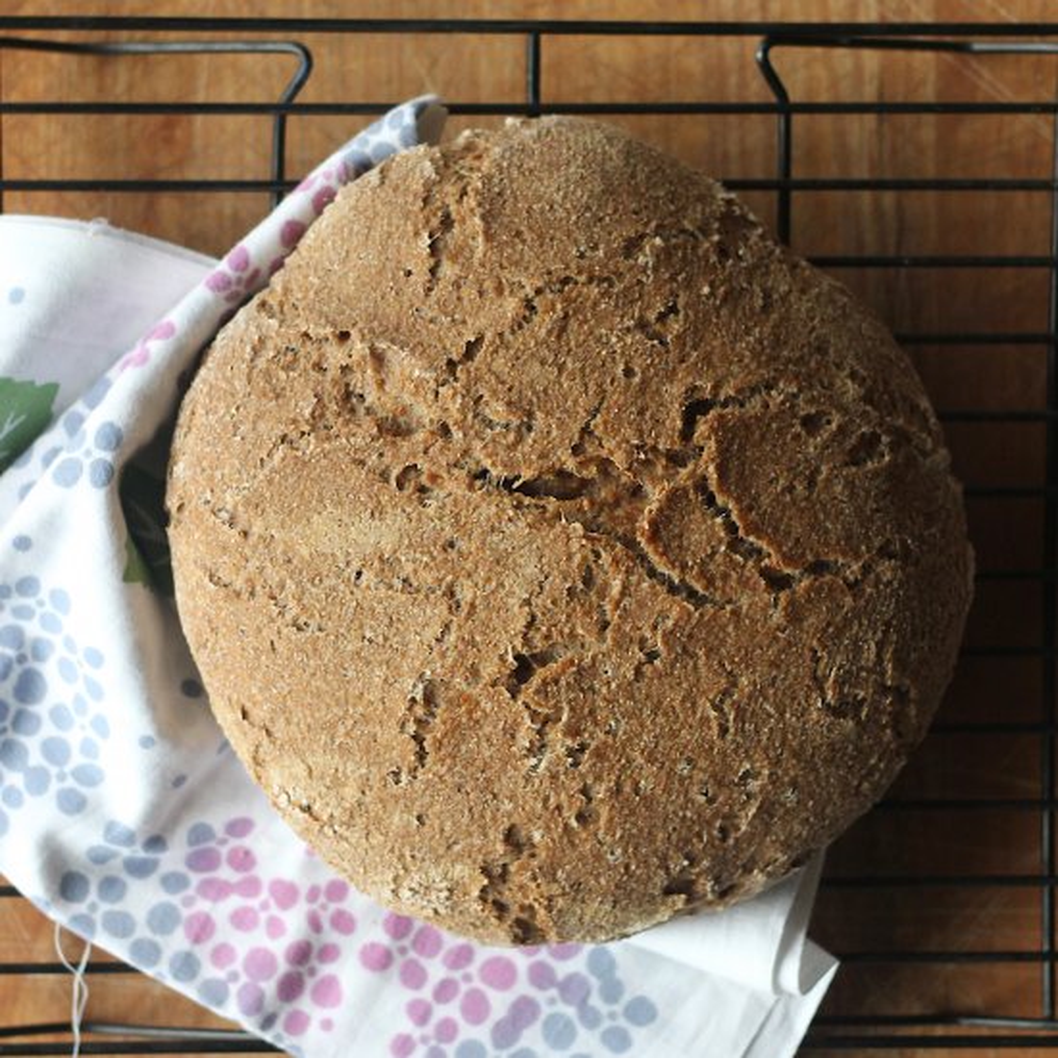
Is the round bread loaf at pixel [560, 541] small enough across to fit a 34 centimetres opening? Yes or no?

yes

